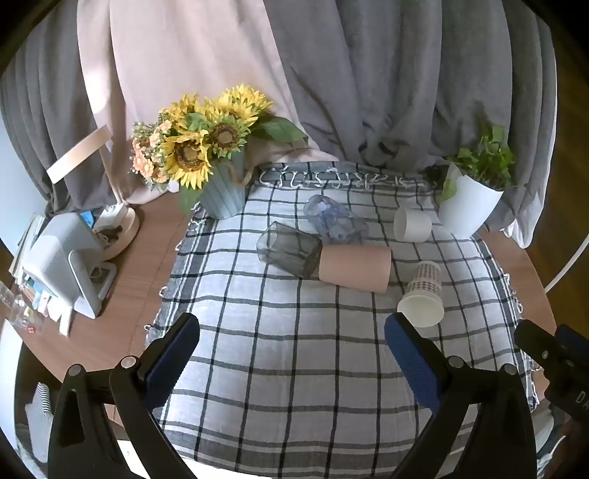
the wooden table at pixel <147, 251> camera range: 17.6 inches
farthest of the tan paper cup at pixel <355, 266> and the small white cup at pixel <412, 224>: the small white cup
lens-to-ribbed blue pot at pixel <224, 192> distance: 16.9 inches
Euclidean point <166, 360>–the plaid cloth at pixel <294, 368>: 9.9 inches
